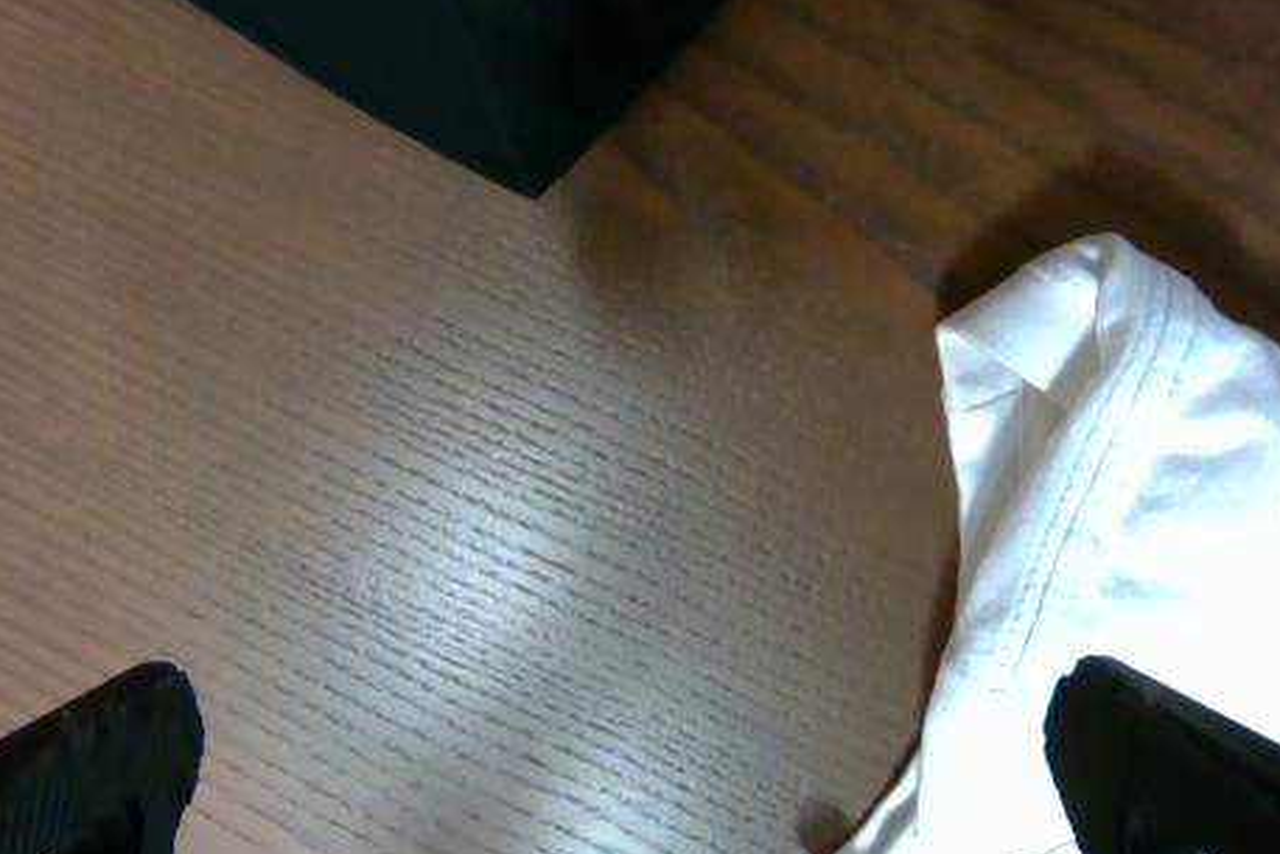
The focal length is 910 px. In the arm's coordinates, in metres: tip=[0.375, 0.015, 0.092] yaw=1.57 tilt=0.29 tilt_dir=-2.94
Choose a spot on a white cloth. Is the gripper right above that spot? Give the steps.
White cloth: at (1219, 536)
Spot straight below the gripper: (650, 465)
Gap right in the picture ≈ 0.107 m
Gap up in the picture ≈ -0.006 m
Picture right, in the arm's axes = (cos(yaw), sin(yaw)) = (cos(1.57), sin(1.57)) = (0.001, 1.000)
Picture up, in the arm's axes = (-sin(yaw), cos(yaw)) = (-1.000, 0.001)
Move = gap right × picture right + gap up × picture up = 0.107 × (0.001, 1.000) + (-0.006) × (-1.000, 0.001) = (0.006, 0.107) m
Goal = tip + move = (0.375, 0.015) + (0.006, 0.107) = (0.381, 0.122) m
Distance to move = √(0.006² + 0.107²) = 0.107 m
Lined up (within 0.02 m)? 0.107 ≥ 0.02, so no
